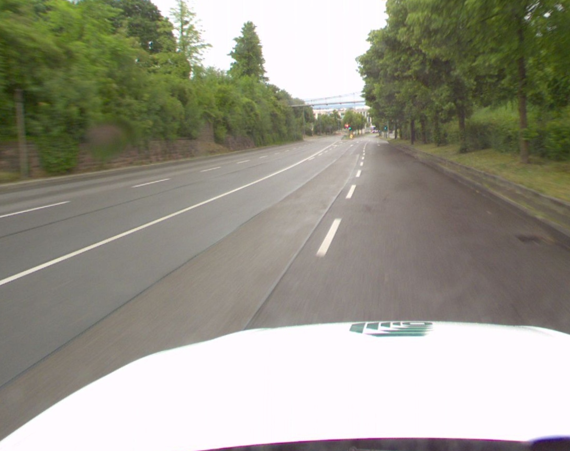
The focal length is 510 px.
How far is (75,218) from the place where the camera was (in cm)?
1074

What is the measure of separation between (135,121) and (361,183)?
14470 millimetres

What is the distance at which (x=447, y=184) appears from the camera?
13.9 meters

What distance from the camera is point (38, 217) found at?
1104 cm

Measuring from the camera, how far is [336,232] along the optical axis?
803 cm

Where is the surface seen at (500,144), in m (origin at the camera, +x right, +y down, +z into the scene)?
(8.40, -2.97, 18.49)

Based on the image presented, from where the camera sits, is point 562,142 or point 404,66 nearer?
point 562,142

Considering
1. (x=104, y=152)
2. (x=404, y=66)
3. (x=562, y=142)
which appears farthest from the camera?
(x=104, y=152)

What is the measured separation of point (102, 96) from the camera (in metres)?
24.4

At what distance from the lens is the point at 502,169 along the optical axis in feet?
42.8

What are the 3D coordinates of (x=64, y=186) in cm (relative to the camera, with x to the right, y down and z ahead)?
(-664, -135, 1750)

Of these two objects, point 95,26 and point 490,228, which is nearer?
point 490,228

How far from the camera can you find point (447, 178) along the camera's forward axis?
15.4 meters

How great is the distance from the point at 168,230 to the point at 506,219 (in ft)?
18.4

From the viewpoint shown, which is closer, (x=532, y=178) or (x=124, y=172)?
(x=532, y=178)

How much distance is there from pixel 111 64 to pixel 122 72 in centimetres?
300

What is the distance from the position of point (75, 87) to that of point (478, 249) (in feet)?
59.4

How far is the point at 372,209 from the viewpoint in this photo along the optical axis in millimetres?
10221

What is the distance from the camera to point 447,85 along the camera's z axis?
20608mm

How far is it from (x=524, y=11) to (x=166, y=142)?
844 inches

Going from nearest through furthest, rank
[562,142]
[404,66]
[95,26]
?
[562,142]
[404,66]
[95,26]

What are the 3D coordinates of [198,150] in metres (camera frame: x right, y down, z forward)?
(-5.36, -4.97, 34.64)

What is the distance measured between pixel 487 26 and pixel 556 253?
9.93 m
